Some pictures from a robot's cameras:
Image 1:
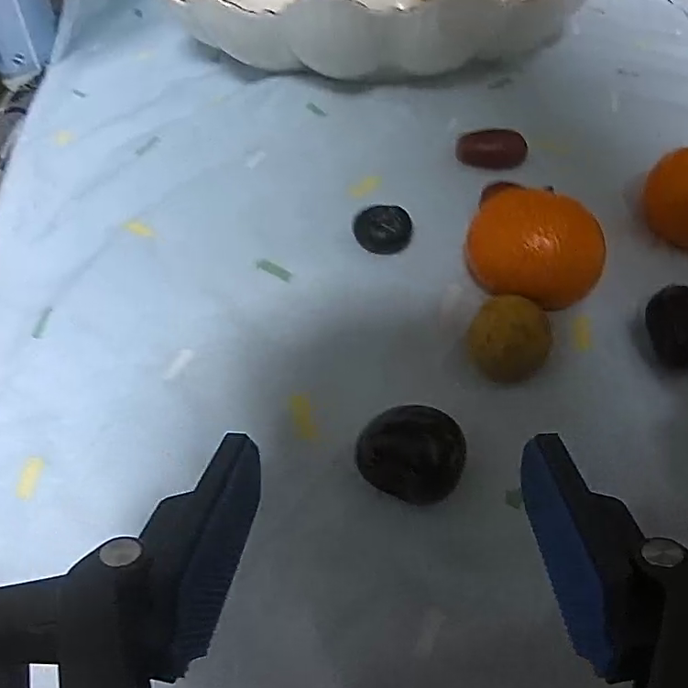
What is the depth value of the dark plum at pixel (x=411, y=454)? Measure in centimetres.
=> 14.3
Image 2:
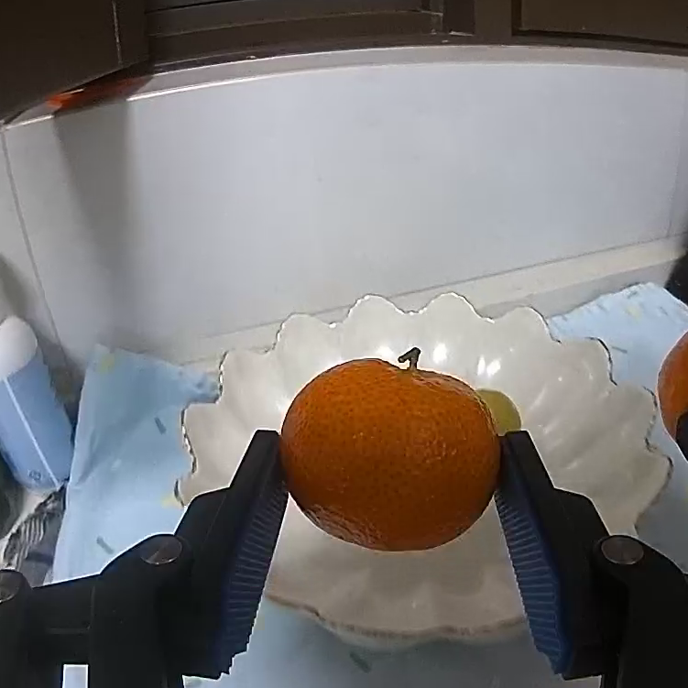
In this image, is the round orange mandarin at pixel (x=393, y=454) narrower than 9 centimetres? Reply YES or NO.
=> YES
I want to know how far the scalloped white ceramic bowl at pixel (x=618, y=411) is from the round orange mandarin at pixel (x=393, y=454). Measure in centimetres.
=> 28.3
